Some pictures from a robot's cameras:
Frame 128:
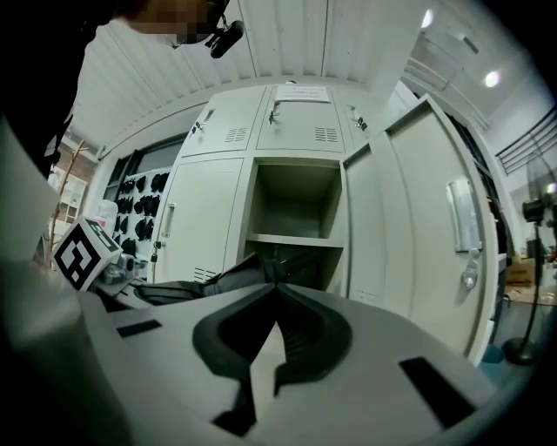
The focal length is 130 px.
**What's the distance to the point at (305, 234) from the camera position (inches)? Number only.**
26.8

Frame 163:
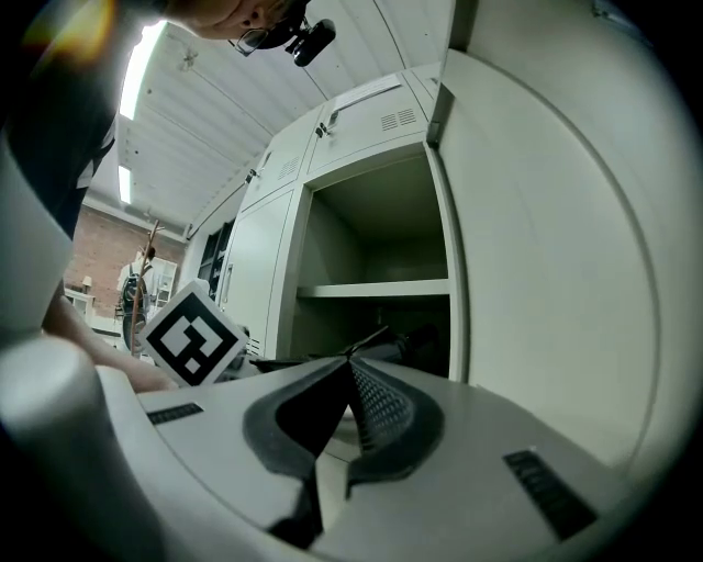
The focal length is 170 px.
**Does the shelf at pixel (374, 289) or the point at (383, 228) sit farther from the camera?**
point at (383, 228)

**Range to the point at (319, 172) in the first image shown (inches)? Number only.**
15.9

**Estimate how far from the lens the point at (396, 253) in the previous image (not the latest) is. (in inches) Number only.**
6.4

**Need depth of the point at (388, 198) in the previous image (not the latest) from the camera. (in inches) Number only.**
7.5

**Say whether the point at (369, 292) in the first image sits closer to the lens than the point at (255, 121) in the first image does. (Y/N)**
Y

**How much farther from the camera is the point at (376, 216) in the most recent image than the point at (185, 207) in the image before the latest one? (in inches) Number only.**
3.8

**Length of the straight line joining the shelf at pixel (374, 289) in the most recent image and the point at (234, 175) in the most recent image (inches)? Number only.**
97.4

